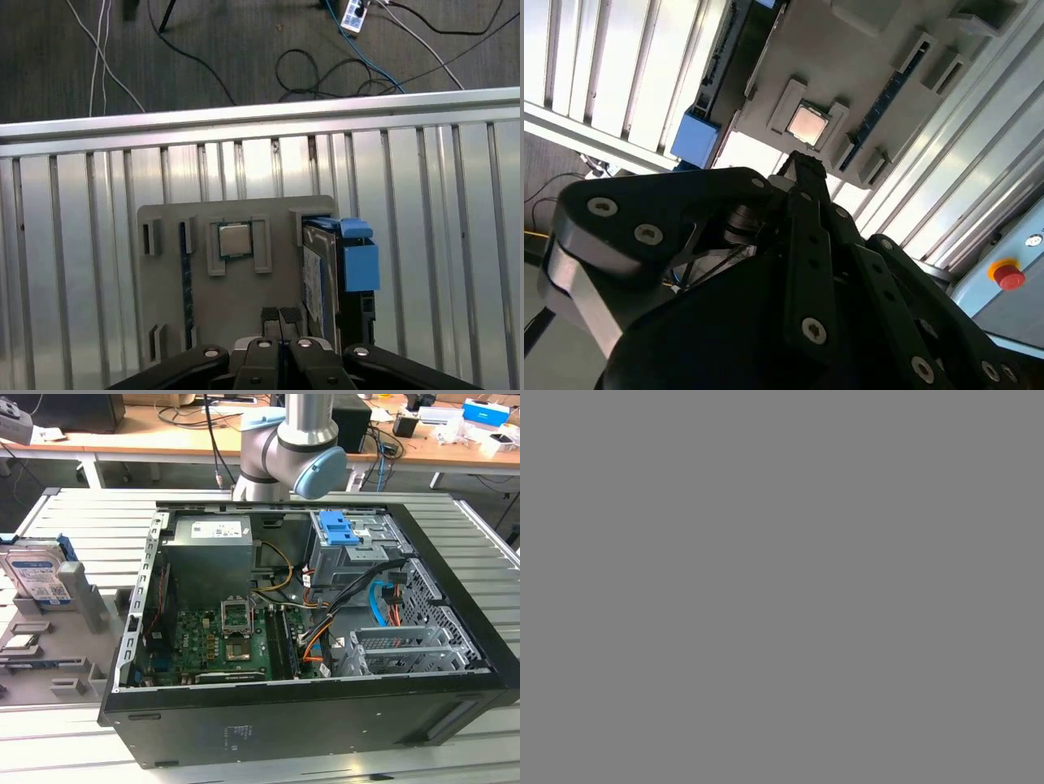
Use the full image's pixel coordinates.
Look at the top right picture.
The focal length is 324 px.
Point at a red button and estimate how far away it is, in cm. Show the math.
Position in the image: (1009, 275)
Endpoints: (1000, 286), (1017, 269)
Size in pixels = sqrt((1017 - 1000)^2 + (286 - 269)^2) = 24 px
True size: about 2.7 cm
Depth = focal length * true size / size in pixels = 324 * 2.7 / 24 = 36.5 cm
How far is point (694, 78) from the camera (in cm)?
31.6
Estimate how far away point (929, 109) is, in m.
0.323
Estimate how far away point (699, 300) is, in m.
0.067
